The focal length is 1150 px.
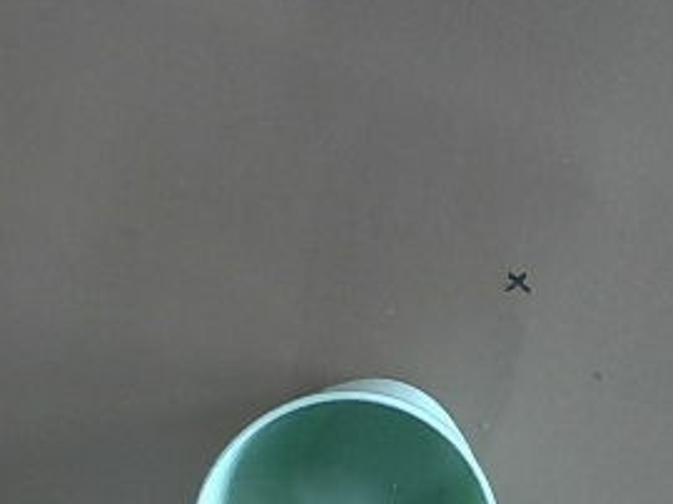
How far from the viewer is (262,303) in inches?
14.54

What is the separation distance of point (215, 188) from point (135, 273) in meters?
0.038

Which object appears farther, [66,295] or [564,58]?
[66,295]

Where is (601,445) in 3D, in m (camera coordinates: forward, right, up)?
(0.358, 0.082, -0.059)

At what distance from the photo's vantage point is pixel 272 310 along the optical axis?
36.9 centimetres

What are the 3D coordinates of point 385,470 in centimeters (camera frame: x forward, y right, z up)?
(36.2, 1.5, -6.7)

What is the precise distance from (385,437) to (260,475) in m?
0.041

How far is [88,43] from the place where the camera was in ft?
1.221

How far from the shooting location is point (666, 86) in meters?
0.349

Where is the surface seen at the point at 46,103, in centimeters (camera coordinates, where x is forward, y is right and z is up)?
(37.5, -9.4, 4.8)

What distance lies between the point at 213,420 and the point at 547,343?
108 millimetres

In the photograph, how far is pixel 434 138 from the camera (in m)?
0.360

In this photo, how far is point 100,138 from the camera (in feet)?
1.225

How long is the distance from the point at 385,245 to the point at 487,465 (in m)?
0.075

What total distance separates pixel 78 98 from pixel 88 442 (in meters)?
0.111

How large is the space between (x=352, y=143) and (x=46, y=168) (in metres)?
0.100

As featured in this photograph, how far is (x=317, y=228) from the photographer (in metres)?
0.366

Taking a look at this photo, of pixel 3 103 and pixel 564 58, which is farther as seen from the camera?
pixel 3 103

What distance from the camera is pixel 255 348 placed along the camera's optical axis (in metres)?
0.371

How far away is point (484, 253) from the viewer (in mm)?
360

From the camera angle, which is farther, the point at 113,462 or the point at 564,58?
the point at 113,462
